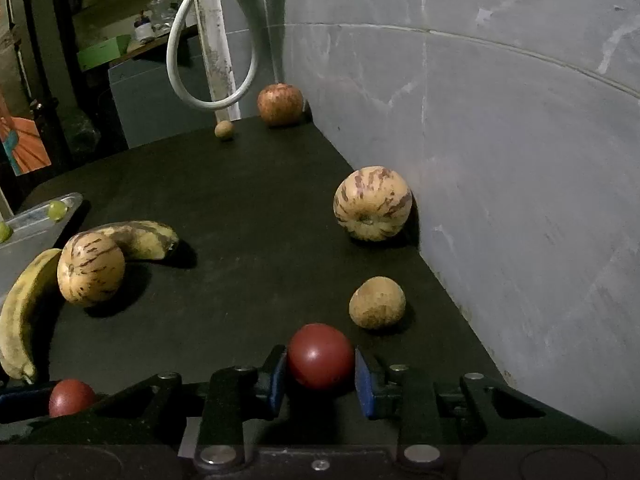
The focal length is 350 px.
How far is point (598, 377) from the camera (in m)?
0.10
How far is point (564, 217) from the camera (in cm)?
10.6
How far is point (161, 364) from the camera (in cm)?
18.3
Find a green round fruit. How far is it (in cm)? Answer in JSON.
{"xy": [57, 207], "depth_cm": 32.7}
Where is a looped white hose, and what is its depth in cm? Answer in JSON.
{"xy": [248, 8], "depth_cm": 57.2}
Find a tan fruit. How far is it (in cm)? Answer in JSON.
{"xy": [377, 303], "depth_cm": 17.5}
